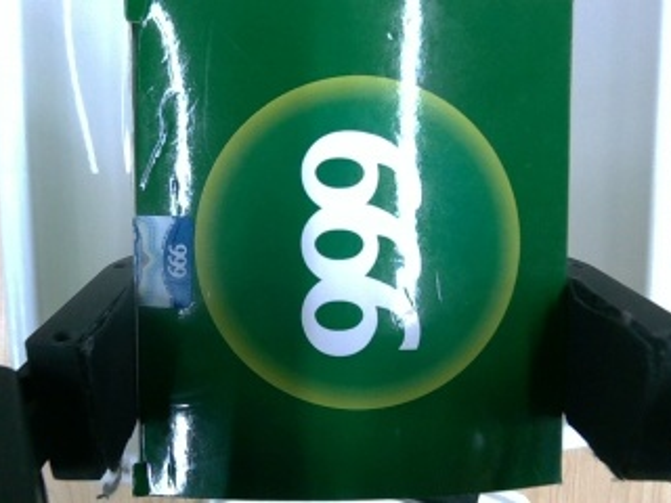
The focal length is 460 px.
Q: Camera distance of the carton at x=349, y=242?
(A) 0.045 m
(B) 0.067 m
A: (B) 0.067 m
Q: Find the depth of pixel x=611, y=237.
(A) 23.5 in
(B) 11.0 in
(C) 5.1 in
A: (B) 11.0 in
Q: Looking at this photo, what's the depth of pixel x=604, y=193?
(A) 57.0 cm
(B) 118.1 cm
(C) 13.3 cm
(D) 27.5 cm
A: (D) 27.5 cm
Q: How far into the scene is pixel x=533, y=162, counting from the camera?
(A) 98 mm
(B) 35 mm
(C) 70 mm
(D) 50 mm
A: (C) 70 mm
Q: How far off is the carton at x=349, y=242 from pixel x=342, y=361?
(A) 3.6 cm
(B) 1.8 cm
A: (B) 1.8 cm
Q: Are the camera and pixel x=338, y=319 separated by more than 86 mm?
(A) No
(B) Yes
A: (A) No
